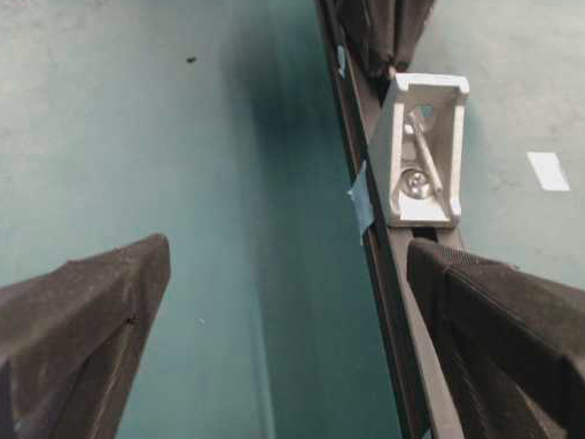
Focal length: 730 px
**Tell me the distance from the viewpoint to the spot at (283,331). (Unit: inches)**
~8.1 inches

**Tell me the distance from the viewpoint to the spot at (208,277). (Unit: inches)**
~8.4 inches

**Tell me the distance from the viewpoint to the spot at (36,17). (Unit: inches)**
~10.7 inches

